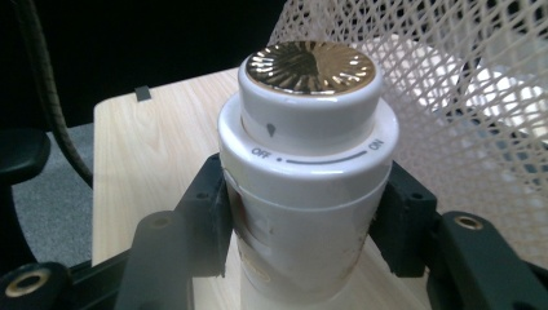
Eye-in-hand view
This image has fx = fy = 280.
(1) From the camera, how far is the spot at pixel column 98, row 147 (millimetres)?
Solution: 357 millimetres
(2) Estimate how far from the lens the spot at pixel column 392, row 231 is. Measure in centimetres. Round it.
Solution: 8 centimetres
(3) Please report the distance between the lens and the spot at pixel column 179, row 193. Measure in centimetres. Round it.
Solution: 29 centimetres
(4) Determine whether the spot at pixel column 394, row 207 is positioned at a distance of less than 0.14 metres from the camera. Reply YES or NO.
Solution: YES
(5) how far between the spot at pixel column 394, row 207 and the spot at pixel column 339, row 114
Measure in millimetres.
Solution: 38 millimetres
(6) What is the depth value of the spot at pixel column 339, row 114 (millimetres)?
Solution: 62 millimetres
